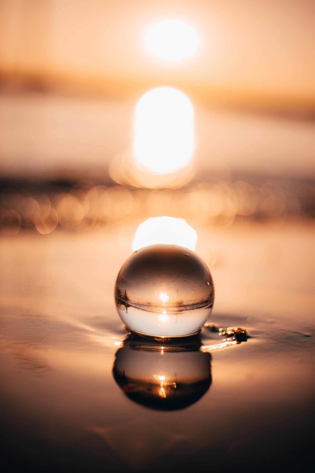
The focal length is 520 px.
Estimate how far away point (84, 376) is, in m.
0.368
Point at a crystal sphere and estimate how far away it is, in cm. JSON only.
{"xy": [164, 292], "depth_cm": 41.6}
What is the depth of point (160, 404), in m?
0.333
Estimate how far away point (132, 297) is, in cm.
42.5
